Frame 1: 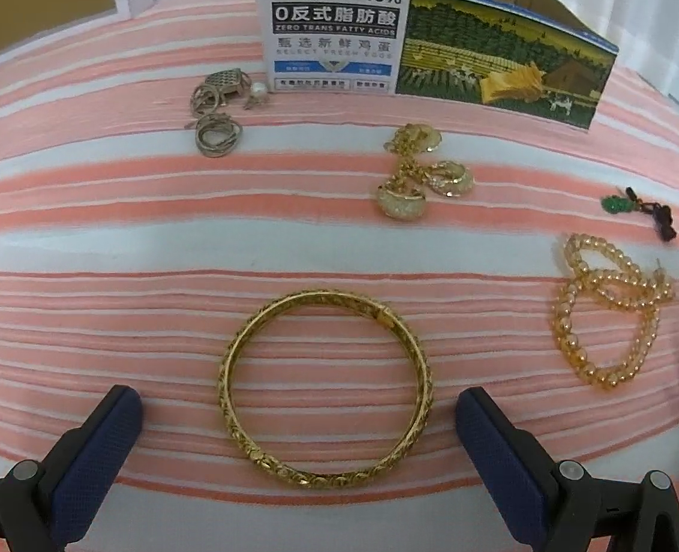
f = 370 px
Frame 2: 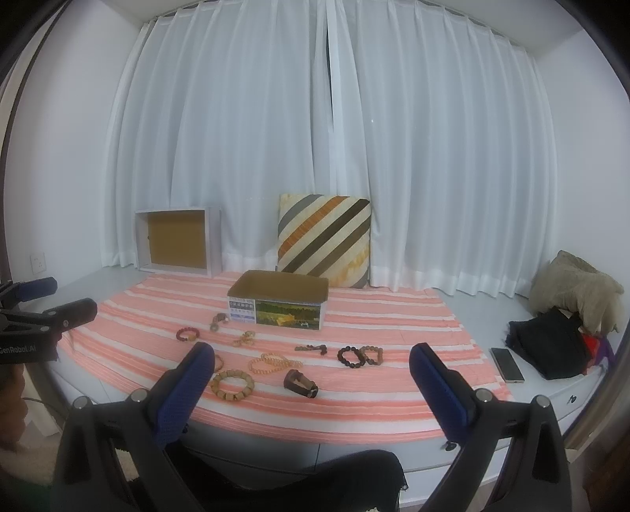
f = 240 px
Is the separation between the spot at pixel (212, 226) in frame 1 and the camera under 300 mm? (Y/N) Y
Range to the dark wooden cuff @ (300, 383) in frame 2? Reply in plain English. 450 mm from the camera.
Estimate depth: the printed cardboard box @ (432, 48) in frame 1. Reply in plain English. 202 mm or so.
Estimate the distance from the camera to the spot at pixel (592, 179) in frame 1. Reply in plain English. Estimated at 208 mm.
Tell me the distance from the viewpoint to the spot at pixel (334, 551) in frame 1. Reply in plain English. About 83 mm from the camera.
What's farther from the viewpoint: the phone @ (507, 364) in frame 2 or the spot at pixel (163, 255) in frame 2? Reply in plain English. The spot at pixel (163, 255) in frame 2 sits farther back.
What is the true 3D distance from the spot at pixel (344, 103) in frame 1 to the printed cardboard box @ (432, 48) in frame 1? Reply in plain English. I get 72 mm.
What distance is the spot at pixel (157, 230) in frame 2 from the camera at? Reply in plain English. The spot at pixel (157, 230) in frame 2 sits about 1069 mm away.
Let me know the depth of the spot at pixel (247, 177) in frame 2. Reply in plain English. It's about 956 mm away.
